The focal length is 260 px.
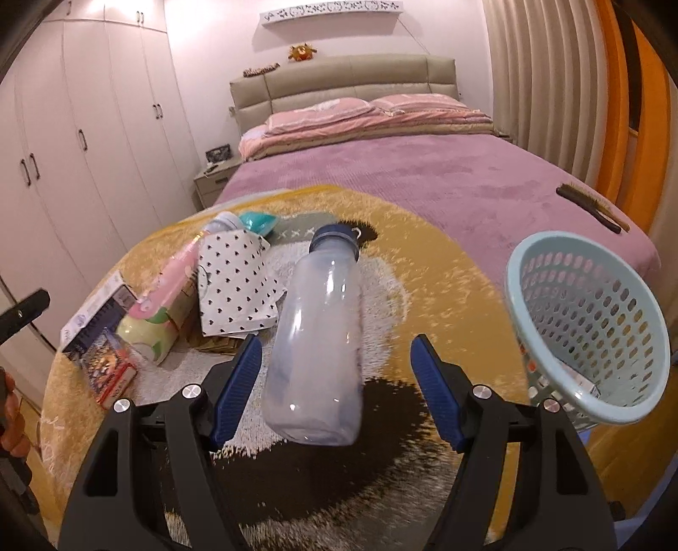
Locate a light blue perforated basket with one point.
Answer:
(593, 322)

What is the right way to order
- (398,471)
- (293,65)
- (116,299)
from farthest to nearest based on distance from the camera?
(293,65), (116,299), (398,471)

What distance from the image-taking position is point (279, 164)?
1239 mm

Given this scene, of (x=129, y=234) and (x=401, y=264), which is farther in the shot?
(x=129, y=234)

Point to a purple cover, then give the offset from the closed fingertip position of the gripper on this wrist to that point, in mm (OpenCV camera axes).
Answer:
(424, 170), offset (329, -449, 791)

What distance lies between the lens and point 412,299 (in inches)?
7.87

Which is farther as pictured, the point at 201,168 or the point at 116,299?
the point at 201,168

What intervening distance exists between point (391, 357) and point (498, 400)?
0.338 feet

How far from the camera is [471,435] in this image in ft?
0.19

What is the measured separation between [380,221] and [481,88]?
2.70 metres

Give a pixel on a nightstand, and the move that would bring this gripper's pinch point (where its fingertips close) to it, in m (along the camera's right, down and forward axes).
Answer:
[212,178], offset (-1.042, -0.837, 1.731)

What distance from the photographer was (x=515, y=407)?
0.220ft

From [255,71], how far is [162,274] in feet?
7.07

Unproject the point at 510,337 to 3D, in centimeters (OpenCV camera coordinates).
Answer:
(12.6, 4.5, 15.9)

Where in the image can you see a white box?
[91,318]

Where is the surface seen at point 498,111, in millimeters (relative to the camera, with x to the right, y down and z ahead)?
(1561, -1613, 1826)

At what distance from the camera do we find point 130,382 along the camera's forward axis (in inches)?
6.79

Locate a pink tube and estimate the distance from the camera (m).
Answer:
(174,280), 0.195 m

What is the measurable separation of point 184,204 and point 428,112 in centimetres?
192.8

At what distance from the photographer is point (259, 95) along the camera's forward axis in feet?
5.38

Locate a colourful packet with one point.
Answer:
[110,369]

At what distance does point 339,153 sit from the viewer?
1.23 m

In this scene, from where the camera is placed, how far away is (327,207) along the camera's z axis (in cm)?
32.6
